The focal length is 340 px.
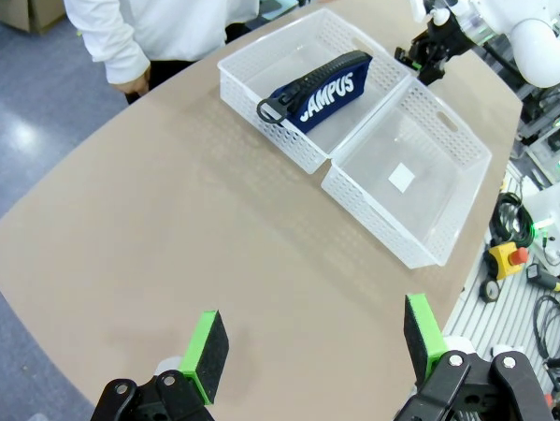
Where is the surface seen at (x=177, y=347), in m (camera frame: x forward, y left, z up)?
(0.375, 0.125, -0.165)

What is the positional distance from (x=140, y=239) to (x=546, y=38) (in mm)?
683

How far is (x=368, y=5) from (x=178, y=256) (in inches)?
30.83

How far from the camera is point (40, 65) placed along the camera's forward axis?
4.785 feet

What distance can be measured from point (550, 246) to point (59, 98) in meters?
2.134

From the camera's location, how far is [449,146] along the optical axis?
599 mm

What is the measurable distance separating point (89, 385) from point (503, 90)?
1.166 meters

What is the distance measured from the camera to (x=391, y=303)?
46.9 centimetres

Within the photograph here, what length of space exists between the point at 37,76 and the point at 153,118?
160.8 cm

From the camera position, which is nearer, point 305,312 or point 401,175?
point 305,312

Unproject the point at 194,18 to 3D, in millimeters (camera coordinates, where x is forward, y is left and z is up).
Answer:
(585, 168, 382)

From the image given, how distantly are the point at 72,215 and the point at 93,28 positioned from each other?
346 millimetres

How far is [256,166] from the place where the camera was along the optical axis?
494 millimetres

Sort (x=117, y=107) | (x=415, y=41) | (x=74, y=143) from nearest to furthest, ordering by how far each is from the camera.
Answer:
(x=415, y=41)
(x=74, y=143)
(x=117, y=107)

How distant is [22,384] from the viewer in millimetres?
933

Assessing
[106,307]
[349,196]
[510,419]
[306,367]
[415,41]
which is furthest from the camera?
[415,41]

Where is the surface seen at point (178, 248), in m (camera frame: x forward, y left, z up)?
(0.420, 0.131, -0.048)

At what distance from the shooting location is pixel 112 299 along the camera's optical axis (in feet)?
1.228

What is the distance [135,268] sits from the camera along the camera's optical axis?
1.300ft

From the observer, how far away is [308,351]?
41.5 cm

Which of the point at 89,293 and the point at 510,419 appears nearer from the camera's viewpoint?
the point at 510,419

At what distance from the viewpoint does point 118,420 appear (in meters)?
0.075

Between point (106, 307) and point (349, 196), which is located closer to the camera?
point (106, 307)
